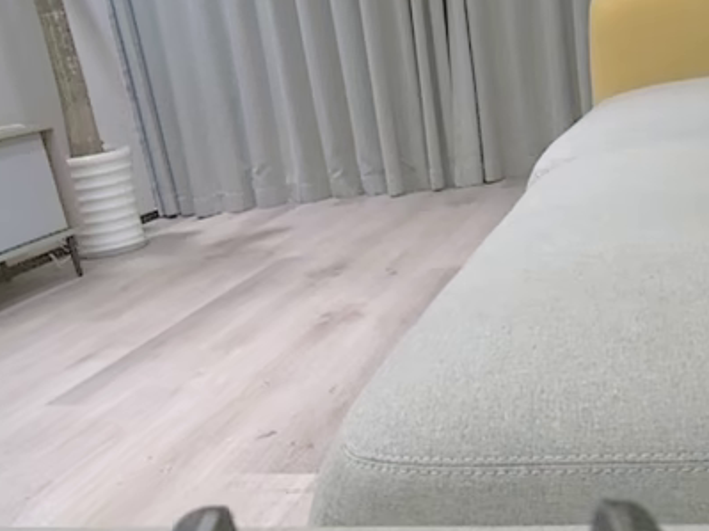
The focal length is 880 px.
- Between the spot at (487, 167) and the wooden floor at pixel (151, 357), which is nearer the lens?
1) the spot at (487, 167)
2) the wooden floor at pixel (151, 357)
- 2
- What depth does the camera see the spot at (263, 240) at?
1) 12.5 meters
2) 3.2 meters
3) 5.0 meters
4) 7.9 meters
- 2
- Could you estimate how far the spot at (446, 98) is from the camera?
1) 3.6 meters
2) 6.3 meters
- 1
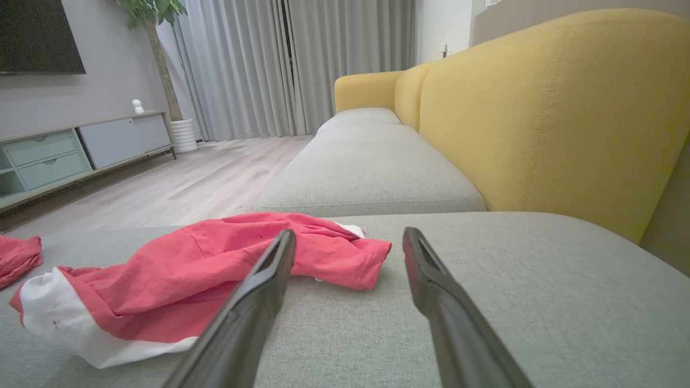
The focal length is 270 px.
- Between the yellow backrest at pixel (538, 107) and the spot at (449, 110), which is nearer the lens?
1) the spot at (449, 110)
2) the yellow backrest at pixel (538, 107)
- 2
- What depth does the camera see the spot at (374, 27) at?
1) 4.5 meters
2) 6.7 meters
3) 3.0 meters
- 3
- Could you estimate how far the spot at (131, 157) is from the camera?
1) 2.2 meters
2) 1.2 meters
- 1
